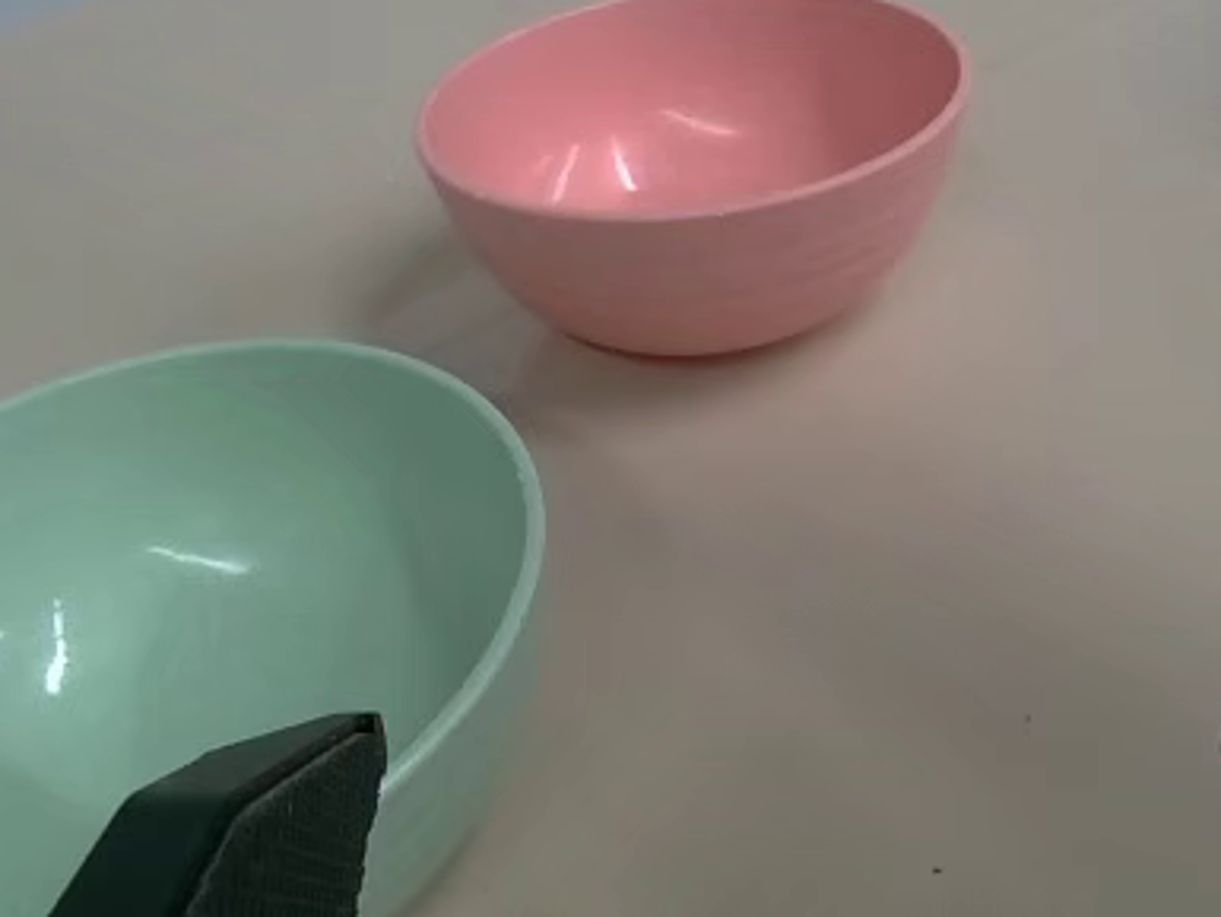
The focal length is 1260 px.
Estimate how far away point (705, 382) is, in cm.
30.8
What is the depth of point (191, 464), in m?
0.261
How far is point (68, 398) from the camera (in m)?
0.248
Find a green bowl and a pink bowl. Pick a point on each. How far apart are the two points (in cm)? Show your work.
Green bowl: pixel (172, 556), depth ≈ 26.0 cm
Pink bowl: pixel (696, 169), depth ≈ 36.4 cm
Difference in the image plane ≈ 16.3 cm
Depth difference = 36.4 - 26.0 = 10.4 cm
Total distance = √(difference in the image plane² + depth difference²) = √(16.3² + 10.4²) = 19.3 cm
